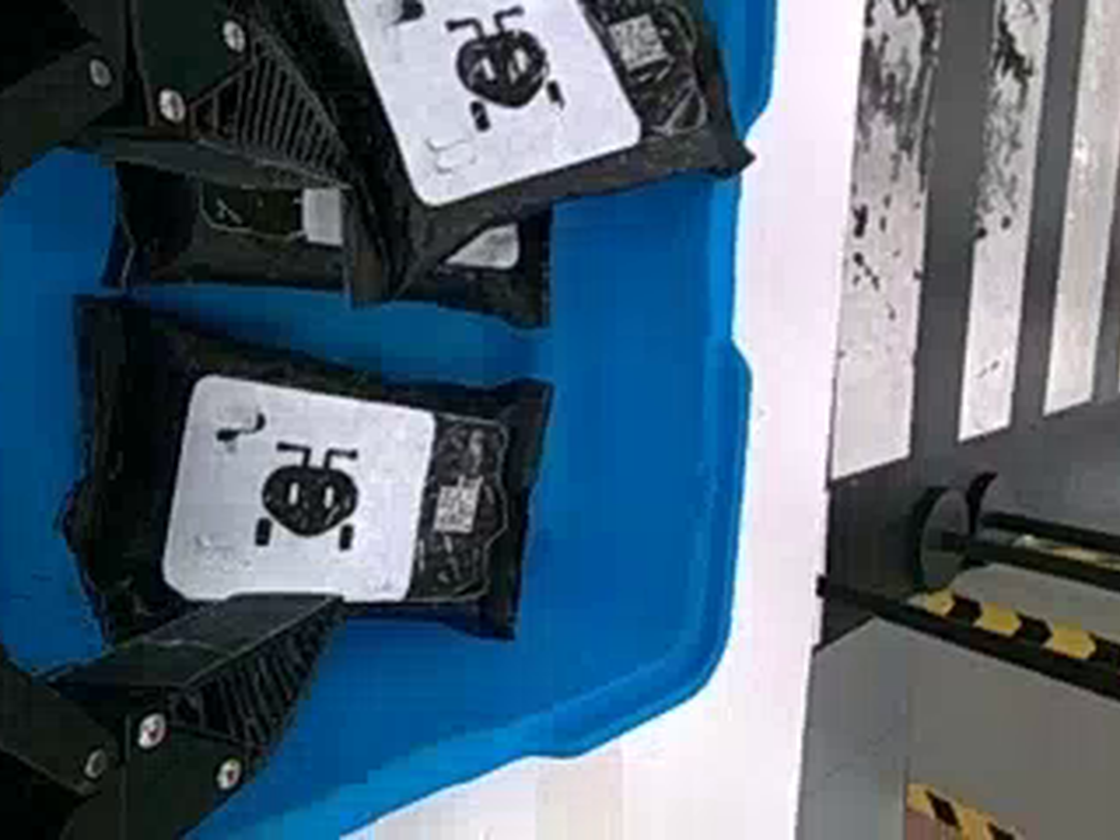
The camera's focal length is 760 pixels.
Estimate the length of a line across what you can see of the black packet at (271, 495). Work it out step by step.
True span: about 12.1 cm
Opposite edges: (88, 466), (524, 536)
Apparent span = sqrt((524 - 88)^2 + (536 - 466)^2) = 442 px
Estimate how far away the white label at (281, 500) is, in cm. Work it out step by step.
True span: about 6.4 cm
Opposite edges: (176, 483), (417, 522)
Apparent span = sqrt((417 - 176)^2 + (522 - 483)^2) = 244 px
Distance = focal length * true span / apparent span = 760 * 6.4 / 244 = 19.9 cm
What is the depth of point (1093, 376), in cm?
315.8
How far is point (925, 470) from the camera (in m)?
2.234
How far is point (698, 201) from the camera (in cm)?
25.4
